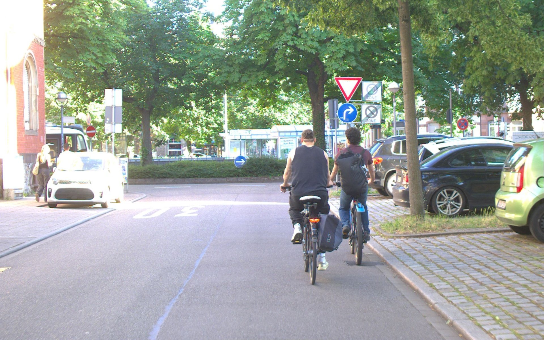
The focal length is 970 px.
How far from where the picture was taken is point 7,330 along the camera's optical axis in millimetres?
8393

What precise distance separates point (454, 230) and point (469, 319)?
724 cm

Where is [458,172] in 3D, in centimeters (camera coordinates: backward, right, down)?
(-1856, 360, 12)

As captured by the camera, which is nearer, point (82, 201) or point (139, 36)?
point (82, 201)

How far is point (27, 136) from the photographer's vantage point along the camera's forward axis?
30707 mm

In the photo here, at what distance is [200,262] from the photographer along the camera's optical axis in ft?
42.5

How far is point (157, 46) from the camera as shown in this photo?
45611mm

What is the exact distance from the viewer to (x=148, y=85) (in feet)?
167

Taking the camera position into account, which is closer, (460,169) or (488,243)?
(488,243)

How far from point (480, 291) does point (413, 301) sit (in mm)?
720

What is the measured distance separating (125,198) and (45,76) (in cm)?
751

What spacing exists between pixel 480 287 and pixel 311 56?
35.7m

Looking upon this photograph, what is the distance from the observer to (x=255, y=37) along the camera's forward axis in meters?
44.1

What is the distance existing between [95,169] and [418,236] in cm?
1320

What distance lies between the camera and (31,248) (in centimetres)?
1589

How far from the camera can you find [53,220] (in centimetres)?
2098

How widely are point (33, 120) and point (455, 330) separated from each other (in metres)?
25.2

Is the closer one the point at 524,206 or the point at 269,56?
the point at 524,206

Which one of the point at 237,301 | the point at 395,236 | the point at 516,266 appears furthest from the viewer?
the point at 395,236

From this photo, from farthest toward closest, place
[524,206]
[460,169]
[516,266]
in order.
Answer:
[460,169]
[524,206]
[516,266]

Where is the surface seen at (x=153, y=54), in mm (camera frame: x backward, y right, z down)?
(-46354, -5543, -5320)

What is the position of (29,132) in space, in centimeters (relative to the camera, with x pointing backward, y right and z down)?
(-3104, -770, -109)

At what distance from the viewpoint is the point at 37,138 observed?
1261 inches
